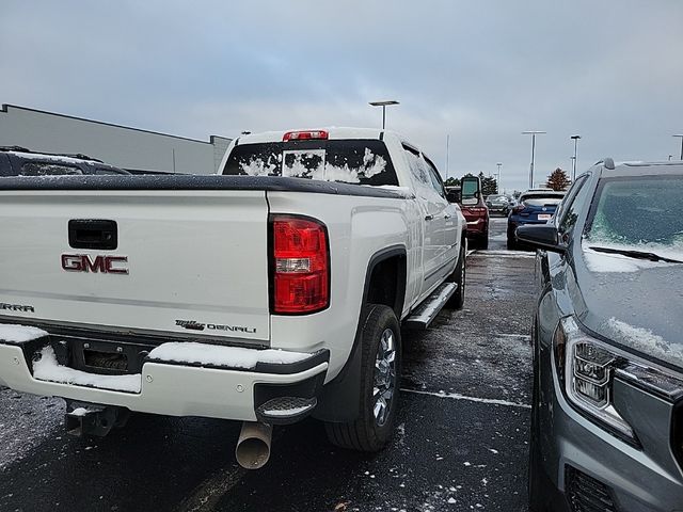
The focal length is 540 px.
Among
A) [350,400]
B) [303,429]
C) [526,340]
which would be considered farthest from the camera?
[526,340]

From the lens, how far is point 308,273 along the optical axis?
7.30 ft

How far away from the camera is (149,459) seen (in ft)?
10.2

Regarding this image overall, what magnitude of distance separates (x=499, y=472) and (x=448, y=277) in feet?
13.1

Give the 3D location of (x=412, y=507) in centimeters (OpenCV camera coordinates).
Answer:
(35, 125, 266)

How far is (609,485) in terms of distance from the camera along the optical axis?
1.72 meters

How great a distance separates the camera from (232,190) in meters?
2.20

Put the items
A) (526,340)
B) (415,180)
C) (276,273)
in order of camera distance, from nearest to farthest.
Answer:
1. (276,273)
2. (415,180)
3. (526,340)

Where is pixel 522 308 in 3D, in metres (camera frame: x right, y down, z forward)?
(2.44, 0.71, 7.22)

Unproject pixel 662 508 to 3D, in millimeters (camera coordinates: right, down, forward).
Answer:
(973, 766, 1624)

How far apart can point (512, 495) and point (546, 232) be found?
1491 millimetres

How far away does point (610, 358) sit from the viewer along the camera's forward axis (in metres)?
1.83

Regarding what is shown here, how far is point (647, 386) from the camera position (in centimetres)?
170

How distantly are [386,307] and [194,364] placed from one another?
4.31ft

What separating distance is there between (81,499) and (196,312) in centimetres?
126

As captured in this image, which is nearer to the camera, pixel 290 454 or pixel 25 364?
pixel 25 364

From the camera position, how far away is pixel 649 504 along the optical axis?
1.64 metres

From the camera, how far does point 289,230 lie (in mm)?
2186

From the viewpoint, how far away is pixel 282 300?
2.21 m

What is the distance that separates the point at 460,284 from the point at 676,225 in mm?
4172

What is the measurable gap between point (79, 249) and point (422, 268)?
8.48 ft

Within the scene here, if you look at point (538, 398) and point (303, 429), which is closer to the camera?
point (538, 398)

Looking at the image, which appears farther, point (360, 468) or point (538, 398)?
point (360, 468)
